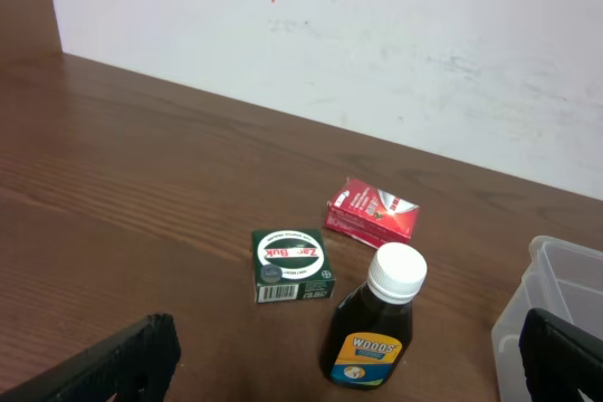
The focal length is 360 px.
Which side edge, left or right, would the white cap @ (399, 267) leave the frame through if it took the shortest horizontal path out?
right
Someone mistakenly called the smaller of these two the bigger one. Which did they call bigger, the white cap @ (399, 267) or the green Zam-Buk box @ (292, 267)?
the white cap
